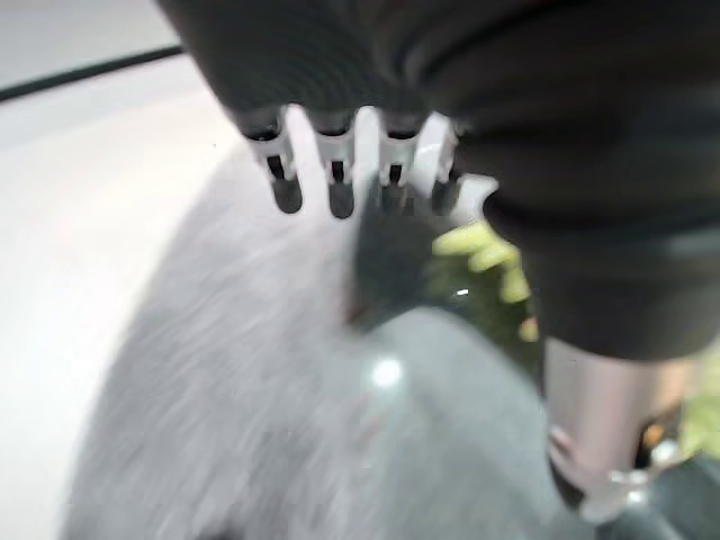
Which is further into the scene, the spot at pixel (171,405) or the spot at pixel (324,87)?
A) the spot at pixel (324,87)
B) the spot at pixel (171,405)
B
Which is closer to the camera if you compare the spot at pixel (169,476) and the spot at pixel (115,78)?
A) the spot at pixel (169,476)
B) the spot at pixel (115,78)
A
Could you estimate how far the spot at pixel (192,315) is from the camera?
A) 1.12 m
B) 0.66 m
B
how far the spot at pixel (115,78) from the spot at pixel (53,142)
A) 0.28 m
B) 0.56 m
A
